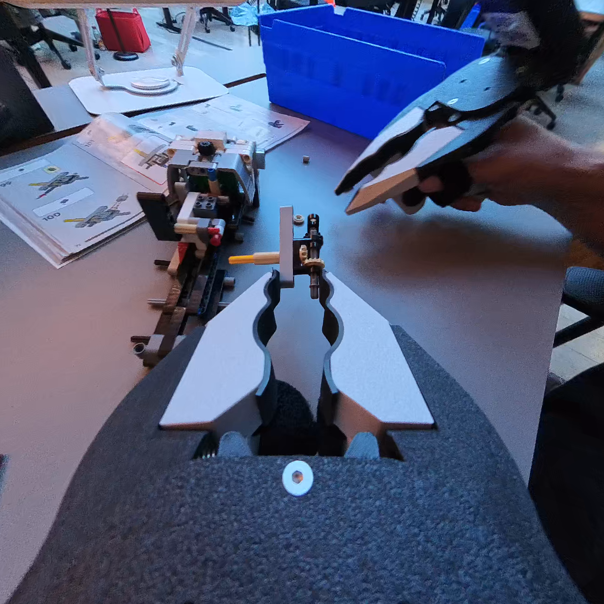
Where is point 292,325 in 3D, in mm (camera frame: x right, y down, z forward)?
(-7, 18, 200)

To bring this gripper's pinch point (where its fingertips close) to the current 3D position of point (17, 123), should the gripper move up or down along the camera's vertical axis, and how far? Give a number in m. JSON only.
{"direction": "up", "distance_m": 0.202}

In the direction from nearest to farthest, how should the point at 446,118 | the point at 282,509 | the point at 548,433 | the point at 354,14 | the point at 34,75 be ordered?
the point at 282,509 → the point at 446,118 → the point at 548,433 → the point at 354,14 → the point at 34,75

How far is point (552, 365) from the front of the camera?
3.248 feet

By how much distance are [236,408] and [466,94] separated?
278 mm

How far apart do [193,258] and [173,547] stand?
19.5 centimetres

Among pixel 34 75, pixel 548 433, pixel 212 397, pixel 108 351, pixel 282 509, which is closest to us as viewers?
pixel 282 509

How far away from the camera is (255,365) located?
7.9cm

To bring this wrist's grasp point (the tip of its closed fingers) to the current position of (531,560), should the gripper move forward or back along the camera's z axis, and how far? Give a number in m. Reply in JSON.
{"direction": "back", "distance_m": 0.110}

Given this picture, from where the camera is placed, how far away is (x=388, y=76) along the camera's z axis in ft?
1.056

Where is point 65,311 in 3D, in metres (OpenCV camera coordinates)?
(-0.179, 0.007, 0.192)

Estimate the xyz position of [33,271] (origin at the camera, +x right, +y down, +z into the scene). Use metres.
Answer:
(-0.223, -0.025, 0.211)

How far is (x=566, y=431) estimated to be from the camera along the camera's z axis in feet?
0.789

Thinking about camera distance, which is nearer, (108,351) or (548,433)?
(108,351)

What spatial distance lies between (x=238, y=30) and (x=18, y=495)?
530.9 centimetres

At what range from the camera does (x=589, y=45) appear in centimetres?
221.9

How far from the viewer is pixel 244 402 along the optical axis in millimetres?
68

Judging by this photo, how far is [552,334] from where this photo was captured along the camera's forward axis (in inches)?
8.39

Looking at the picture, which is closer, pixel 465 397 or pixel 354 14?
pixel 465 397

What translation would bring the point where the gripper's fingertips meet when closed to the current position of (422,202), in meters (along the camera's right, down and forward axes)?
(0.116, -0.081, 0.092)

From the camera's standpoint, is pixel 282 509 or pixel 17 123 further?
pixel 17 123

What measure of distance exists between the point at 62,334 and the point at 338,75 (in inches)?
17.36

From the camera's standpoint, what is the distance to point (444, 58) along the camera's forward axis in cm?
42.1

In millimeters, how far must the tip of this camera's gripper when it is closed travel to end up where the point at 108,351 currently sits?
146

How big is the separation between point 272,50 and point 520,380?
0.518 m

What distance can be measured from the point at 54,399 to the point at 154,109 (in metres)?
0.446

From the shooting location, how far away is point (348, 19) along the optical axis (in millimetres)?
457
